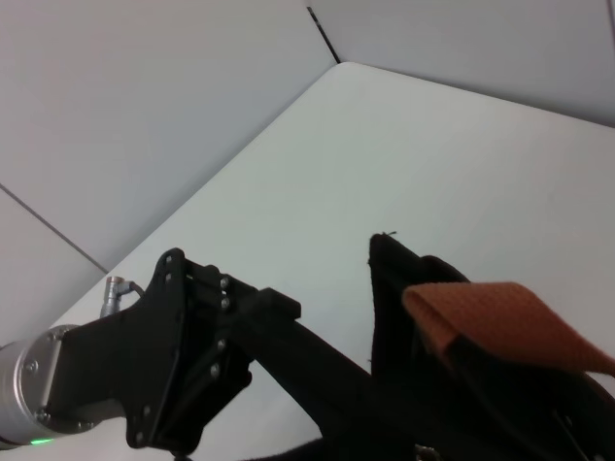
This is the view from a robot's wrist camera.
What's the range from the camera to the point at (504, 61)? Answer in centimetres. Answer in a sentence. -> It's 54.4 centimeters away.
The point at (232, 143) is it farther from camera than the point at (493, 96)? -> yes
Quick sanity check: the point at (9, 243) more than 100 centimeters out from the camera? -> no
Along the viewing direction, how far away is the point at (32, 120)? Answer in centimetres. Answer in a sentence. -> I'd say 62.5 centimeters.
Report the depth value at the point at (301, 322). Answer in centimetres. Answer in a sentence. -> The point at (301, 322) sits about 50.5 centimeters away.
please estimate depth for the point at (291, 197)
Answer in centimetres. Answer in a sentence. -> The depth is 63.2 centimeters.
